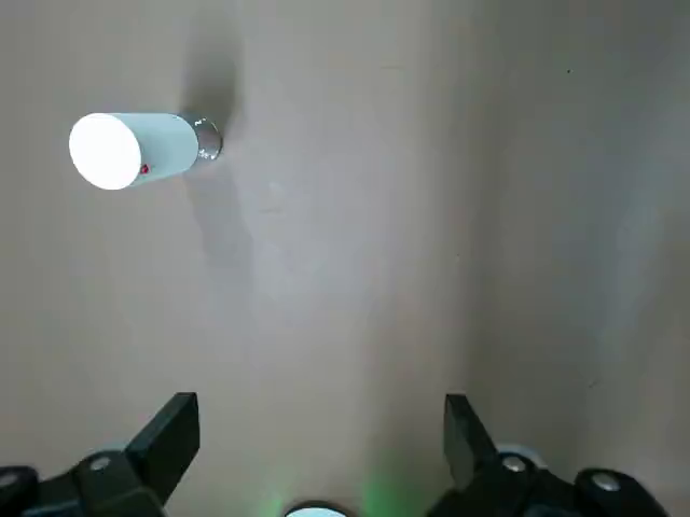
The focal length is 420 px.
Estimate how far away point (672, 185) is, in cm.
47.3
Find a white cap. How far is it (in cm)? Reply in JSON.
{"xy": [104, 145], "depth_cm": 32.8}
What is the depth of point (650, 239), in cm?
49.4
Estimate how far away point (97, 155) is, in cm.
33.0
